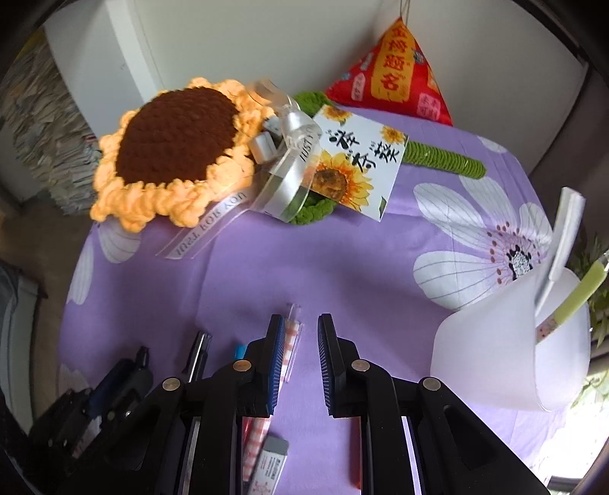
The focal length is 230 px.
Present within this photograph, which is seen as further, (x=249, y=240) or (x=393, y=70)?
(x=393, y=70)

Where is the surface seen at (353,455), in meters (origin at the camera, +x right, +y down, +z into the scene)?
(0.033, 0.126, 0.110)

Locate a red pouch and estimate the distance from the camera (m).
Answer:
(396, 72), 0.241 m

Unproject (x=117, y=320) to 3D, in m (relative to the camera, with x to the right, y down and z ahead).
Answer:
(-0.159, 0.052, 0.152)

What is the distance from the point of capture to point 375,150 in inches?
7.04

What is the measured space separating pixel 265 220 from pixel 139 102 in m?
0.487

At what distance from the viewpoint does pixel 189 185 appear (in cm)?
16.0

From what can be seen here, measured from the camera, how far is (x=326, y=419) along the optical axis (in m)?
0.123

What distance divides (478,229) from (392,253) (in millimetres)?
100

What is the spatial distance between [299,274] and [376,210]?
0.235ft

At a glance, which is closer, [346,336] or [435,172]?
[346,336]

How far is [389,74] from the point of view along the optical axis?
0.814 feet

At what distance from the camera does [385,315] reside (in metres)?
0.150

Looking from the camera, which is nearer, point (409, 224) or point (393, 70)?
point (409, 224)

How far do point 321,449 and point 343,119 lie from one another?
26.6 centimetres

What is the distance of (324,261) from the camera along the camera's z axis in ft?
0.550

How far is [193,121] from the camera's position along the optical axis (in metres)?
0.151

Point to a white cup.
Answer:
(506, 362)

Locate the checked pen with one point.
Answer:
(291, 343)

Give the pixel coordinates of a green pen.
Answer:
(579, 293)

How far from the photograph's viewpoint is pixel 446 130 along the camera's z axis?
235mm
